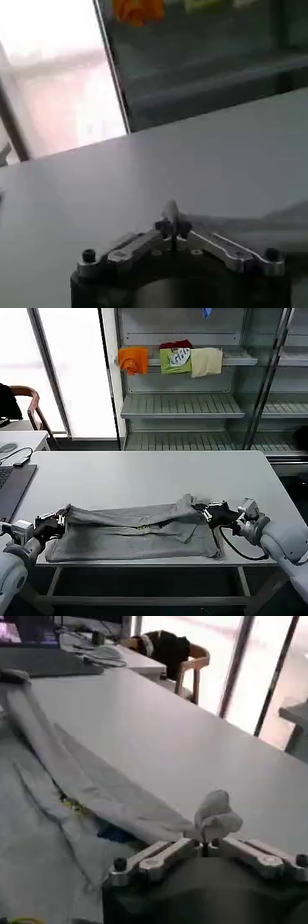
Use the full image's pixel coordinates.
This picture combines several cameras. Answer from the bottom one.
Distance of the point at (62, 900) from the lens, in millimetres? about 259 millimetres
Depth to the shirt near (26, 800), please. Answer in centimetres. about 36.7 centimetres
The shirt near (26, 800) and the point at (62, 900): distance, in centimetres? about 15.3 centimetres
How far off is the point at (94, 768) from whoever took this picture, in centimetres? about 44.1 centimetres
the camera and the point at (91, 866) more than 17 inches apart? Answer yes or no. no
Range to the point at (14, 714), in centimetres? about 47.7 centimetres
